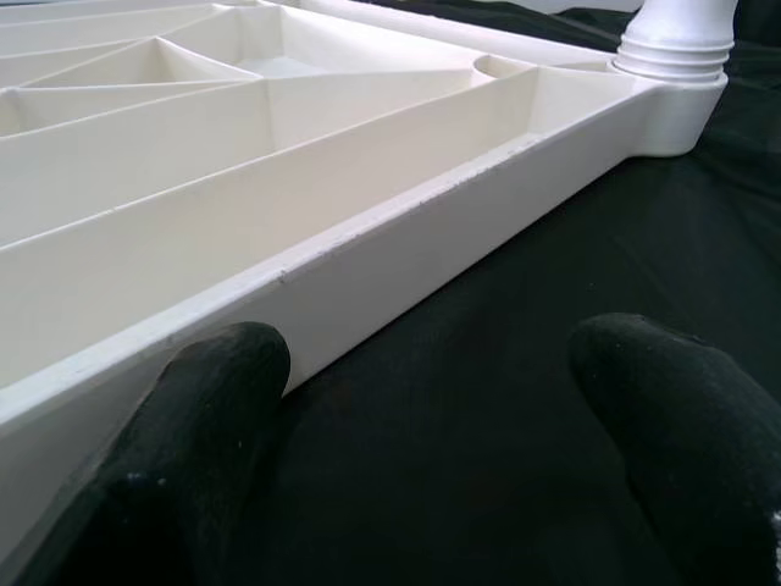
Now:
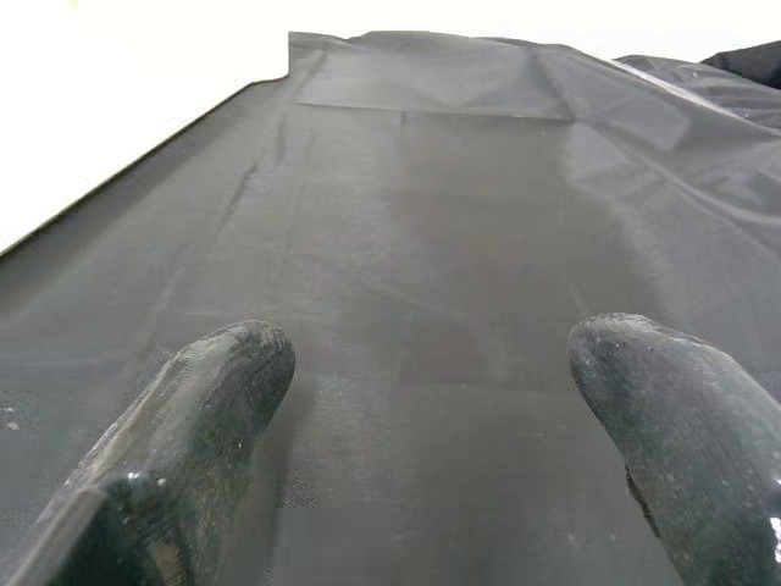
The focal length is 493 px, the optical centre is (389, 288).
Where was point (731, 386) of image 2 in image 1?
on the gripper
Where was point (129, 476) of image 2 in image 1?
on the gripper
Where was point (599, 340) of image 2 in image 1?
on the gripper
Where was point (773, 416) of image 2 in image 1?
on the gripper
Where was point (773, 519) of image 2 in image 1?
on the gripper
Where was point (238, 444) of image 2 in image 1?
on the gripper
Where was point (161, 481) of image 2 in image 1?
on the gripper
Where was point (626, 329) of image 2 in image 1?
on the gripper
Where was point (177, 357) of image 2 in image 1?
on the gripper
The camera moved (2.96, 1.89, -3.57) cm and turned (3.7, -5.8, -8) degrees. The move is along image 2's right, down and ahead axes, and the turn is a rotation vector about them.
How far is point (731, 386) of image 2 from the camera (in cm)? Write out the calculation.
Match in image 1: it moves with the camera, so can't triangulate
Estimated depth ≈ 6.6 cm
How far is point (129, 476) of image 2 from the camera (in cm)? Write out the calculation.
Match in image 1: it moves with the camera, so can't triangulate
Estimated depth ≈ 5.8 cm
